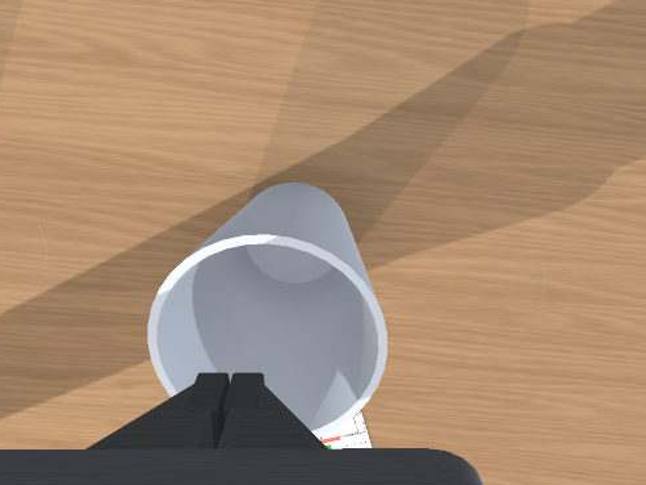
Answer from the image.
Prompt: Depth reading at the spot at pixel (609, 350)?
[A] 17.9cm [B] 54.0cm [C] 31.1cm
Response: C

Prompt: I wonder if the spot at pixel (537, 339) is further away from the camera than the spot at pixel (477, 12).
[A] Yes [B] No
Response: A

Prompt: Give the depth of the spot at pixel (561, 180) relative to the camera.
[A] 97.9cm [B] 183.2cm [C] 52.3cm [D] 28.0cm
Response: D

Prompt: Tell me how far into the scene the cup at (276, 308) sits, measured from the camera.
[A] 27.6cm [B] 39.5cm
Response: A

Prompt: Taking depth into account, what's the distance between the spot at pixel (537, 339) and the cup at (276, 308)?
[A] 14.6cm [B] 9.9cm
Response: A

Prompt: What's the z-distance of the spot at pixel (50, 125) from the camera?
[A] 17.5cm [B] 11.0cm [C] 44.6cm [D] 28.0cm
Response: D

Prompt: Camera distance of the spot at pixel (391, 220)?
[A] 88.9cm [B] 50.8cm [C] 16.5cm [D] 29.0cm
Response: D

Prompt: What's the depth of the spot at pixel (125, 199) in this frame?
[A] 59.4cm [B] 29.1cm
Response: B

